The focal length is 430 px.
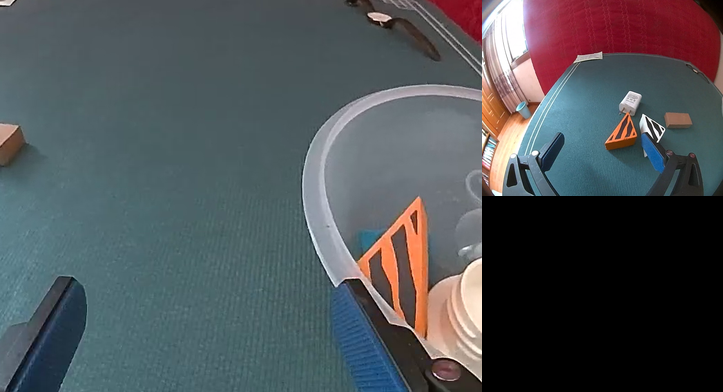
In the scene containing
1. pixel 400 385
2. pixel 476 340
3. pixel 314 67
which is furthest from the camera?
pixel 314 67

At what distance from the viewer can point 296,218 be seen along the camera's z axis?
0.211 meters

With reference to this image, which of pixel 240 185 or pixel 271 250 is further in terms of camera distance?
pixel 240 185

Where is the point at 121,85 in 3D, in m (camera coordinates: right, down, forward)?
(-0.092, -0.086, 0.312)

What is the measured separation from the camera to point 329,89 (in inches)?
12.44

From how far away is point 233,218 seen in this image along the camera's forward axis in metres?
0.209

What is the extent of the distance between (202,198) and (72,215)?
2.66 inches

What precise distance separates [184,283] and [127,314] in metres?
0.028

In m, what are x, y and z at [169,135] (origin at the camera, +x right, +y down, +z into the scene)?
(-0.044, -0.038, 0.261)

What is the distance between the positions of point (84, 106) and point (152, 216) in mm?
128

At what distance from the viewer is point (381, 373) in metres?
0.082

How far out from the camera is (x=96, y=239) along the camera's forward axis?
19.4 cm

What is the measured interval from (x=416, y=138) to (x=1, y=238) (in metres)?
0.243

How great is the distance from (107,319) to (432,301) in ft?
0.431

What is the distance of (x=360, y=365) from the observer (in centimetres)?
9.4

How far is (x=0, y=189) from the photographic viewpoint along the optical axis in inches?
8.54

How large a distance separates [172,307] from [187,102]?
168 mm

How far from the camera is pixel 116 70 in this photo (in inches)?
13.12

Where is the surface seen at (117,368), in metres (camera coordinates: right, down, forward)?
(-0.045, 0.065, 0.146)

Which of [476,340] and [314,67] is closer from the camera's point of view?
[476,340]

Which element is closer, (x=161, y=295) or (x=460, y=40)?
(x=161, y=295)

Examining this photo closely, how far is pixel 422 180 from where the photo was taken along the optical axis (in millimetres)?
234

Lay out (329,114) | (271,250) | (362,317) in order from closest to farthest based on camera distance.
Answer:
(362,317) → (271,250) → (329,114)
